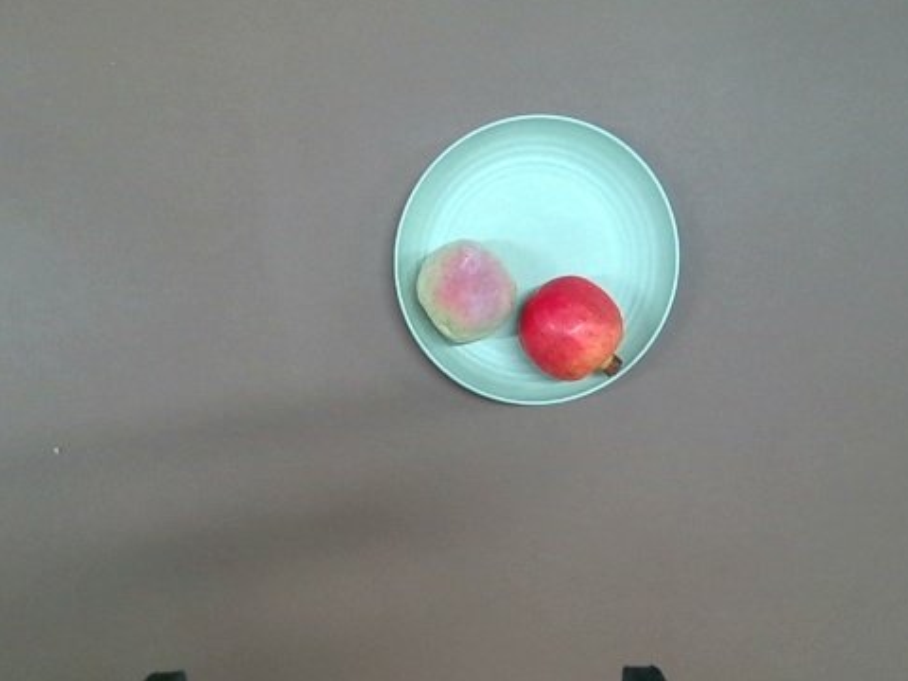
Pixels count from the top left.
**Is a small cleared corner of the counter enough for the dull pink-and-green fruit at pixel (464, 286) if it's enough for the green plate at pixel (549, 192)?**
Yes.

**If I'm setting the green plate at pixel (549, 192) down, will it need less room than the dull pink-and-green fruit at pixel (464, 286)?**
No.

